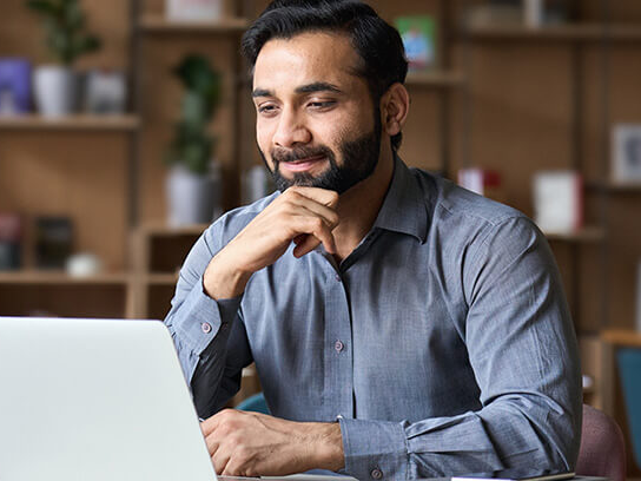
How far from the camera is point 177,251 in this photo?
15.5 feet

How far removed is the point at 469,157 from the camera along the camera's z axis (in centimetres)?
516

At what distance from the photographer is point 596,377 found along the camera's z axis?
4884 millimetres

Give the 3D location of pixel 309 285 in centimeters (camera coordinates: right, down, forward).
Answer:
(-2, 6, 170)

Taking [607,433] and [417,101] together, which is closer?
[607,433]

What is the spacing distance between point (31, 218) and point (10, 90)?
0.53 meters

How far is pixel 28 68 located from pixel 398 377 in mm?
3413

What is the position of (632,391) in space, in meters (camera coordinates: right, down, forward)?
(0.99, 0.48, 3.91)

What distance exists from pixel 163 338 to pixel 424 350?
624 millimetres

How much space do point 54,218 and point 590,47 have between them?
7.83 feet

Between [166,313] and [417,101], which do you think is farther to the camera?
[417,101]

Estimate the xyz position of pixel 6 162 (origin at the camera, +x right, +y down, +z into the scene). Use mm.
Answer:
(-1278, -319, 4861)

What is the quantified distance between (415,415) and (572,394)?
266mm

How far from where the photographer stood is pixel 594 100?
5284 millimetres

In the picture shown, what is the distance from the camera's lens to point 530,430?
1.40 meters

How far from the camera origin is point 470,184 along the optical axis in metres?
4.86

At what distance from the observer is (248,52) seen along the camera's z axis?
1726 millimetres

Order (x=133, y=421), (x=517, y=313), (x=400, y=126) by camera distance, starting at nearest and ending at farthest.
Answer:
(x=133, y=421) → (x=517, y=313) → (x=400, y=126)

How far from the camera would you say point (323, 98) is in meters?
1.63

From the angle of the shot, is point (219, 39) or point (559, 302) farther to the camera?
point (219, 39)

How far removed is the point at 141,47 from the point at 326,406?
11.4 feet

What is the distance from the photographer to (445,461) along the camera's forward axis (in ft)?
4.51

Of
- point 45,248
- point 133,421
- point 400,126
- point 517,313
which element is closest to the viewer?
point 133,421
